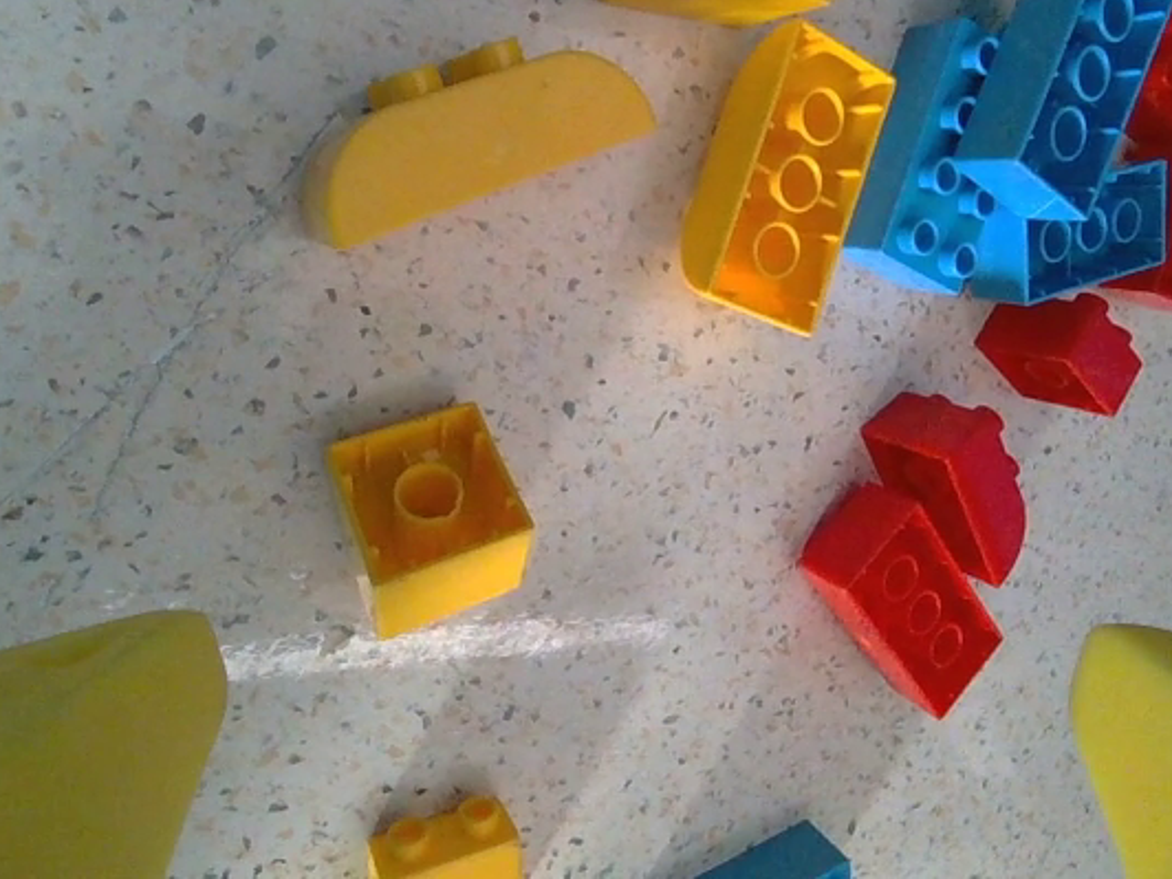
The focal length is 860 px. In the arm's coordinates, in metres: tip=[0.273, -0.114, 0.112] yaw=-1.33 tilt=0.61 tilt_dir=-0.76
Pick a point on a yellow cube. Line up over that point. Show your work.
Yellow cube: at (428, 514)
Spot straight below the gripper: (420, 460)
Error right in the image ≈ 0.001 m
Error up in the image ≈ -0.010 m
Image right, in the arm's axes = (cos(yaw), sin(yaw)) = (cos(-1.33), sin(-1.33)) = (0.238, -0.971)
Image up, in the arm's axes = (-sin(yaw), cos(yaw)) = (0.971, 0.238)
Move = error right × image right + error up × image up = 0.001 × (0.238, -0.971) + (-0.010) × (0.971, 0.238) = (-0.009, -0.003) m
New position = tip + move = (0.273, -0.114) + (-0.009, -0.003) = (0.264, -0.117) m
Length of the move = √((-0.009)² + (-0.003)²) = 0.009 m
Lined up already (within 0.02 m)? 0.009 < 0.02, so yes
